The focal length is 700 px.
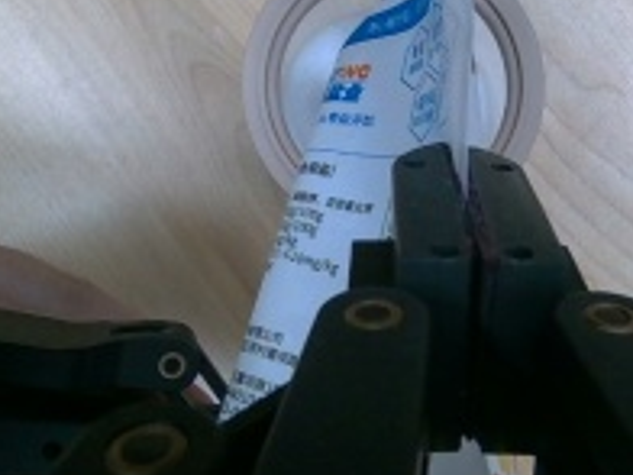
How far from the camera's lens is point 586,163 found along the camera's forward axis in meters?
0.266

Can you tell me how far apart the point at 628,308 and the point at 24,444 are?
0.356 feet

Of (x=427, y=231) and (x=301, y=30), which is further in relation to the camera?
(x=301, y=30)

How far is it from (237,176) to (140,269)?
2.06 inches

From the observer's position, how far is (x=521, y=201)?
9.4cm

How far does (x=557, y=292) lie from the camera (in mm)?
79

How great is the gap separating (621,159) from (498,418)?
0.211m

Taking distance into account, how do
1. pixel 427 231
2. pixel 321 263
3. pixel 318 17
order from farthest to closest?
1. pixel 318 17
2. pixel 321 263
3. pixel 427 231

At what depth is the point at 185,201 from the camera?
280 millimetres

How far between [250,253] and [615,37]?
0.549ft

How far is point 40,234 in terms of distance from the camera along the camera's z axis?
0.285 metres

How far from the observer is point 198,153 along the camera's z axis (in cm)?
27.8

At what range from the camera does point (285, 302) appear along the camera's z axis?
0.451ft

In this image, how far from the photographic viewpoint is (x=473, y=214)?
0.307ft

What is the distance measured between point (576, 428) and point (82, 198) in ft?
0.806

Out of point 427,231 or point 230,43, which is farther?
point 230,43

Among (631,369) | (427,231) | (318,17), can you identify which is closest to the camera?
(631,369)

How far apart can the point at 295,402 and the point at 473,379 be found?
32mm

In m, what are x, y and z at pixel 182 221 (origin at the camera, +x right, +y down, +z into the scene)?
(-0.051, -0.007, 0.281)

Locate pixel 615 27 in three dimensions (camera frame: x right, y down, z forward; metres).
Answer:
(0.118, -0.083, 0.261)

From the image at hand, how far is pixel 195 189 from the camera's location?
0.916 feet

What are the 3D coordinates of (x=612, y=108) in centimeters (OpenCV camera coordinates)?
(11.7, -5.1, 26.4)

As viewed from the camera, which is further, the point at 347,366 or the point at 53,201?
the point at 53,201
